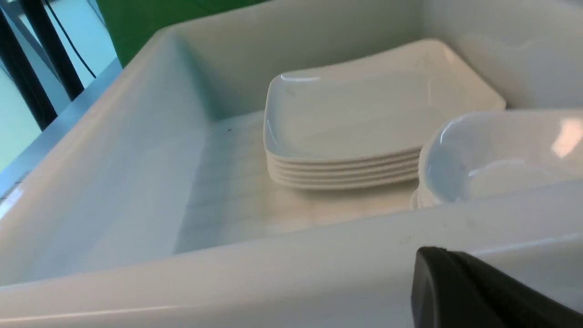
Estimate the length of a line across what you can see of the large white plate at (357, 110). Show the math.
Real size ~ 23.0 cm
Edges: (263, 132), (482, 79)
Apparent size = sqrt((482 - 263)**2 + (132 - 79)**2) = 225 px
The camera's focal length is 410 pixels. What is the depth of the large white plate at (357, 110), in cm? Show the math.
Depth = focal length * real size / apparent size = 410 * 23.0 / 225 = 41.9 cm
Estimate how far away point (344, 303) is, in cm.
14.1
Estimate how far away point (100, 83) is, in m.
0.927
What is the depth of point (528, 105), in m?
0.362
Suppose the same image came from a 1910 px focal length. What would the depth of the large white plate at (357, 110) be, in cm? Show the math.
Depth = focal length * real size / apparent size = 1910 * 23.0 / 225 = 195.2 cm
